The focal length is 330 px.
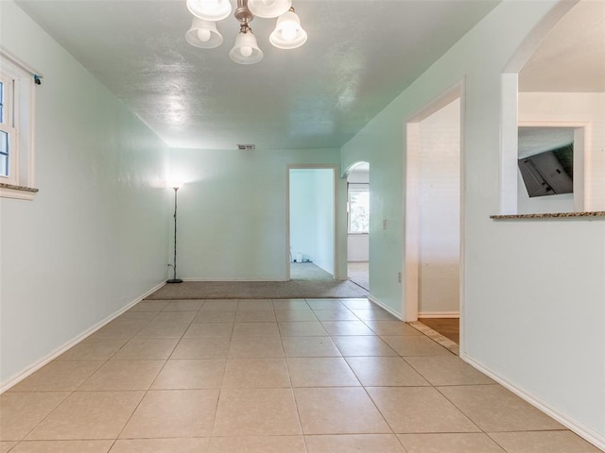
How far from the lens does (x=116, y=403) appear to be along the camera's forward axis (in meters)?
1.76

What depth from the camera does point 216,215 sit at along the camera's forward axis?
5859 mm

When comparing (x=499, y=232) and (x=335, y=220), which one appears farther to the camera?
(x=335, y=220)

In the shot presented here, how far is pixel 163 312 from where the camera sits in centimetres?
365

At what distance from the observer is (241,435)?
150 centimetres

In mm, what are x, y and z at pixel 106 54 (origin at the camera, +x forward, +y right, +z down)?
(2566, -1545, -1359)

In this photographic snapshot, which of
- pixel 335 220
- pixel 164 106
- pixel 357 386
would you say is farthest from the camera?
pixel 335 220

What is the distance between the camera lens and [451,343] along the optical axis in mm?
2725

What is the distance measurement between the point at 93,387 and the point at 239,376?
0.86m

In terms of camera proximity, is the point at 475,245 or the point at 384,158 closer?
the point at 475,245

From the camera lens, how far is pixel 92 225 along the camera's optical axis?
293cm

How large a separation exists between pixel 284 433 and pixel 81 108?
9.61 feet

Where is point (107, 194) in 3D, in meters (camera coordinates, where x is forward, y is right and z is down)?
(3.23, -1.93, -0.31)

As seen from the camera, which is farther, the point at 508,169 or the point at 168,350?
the point at 168,350

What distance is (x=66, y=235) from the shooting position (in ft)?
8.29

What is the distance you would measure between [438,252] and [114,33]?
343cm

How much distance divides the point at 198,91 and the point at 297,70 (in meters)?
1.09

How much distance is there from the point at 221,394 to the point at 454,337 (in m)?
2.11

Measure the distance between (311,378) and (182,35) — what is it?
2491mm

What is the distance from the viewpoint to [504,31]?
197cm

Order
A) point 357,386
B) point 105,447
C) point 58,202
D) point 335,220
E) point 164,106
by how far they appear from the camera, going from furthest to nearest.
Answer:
point 335,220 > point 164,106 > point 58,202 > point 357,386 > point 105,447

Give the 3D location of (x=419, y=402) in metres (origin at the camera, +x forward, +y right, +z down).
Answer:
(1.80, 0.65, 0.98)

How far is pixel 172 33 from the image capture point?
226 cm
